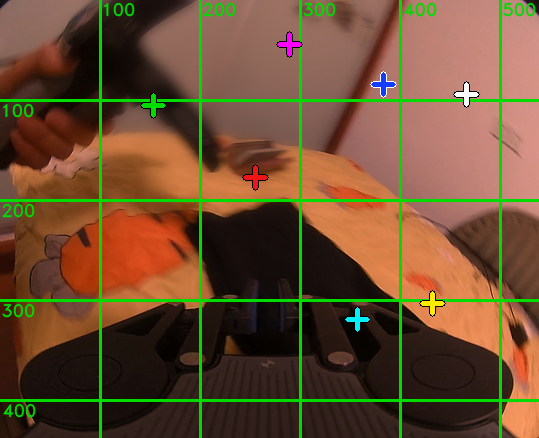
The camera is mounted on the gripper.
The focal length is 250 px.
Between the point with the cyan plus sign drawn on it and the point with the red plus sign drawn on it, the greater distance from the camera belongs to the point with the red plus sign drawn on it.
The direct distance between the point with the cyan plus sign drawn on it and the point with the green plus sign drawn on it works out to 158 mm.
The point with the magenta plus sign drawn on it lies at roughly 723 mm from the camera.
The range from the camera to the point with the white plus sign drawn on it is 757 mm.
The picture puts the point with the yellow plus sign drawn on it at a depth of 366 mm.
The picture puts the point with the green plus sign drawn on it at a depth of 128 mm.
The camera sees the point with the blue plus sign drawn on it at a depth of 1054 mm.
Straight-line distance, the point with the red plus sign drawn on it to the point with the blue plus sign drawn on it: 1070 mm.
